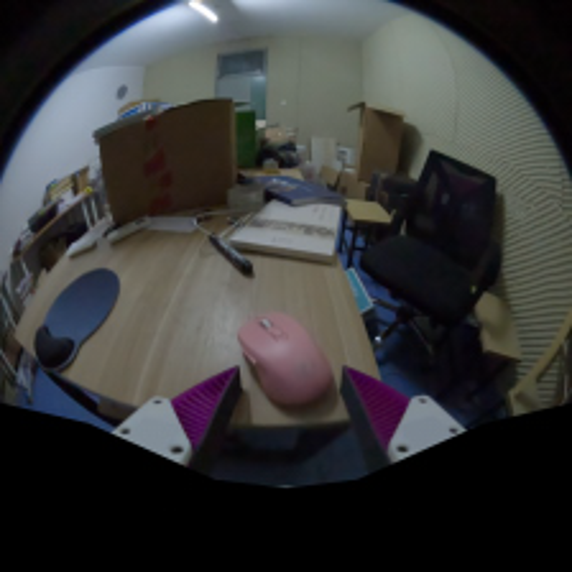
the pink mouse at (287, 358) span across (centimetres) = 6
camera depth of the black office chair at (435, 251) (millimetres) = 939
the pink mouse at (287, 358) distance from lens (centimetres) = 18
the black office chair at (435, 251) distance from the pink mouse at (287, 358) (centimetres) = 110
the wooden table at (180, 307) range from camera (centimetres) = 27
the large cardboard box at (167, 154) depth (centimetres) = 45
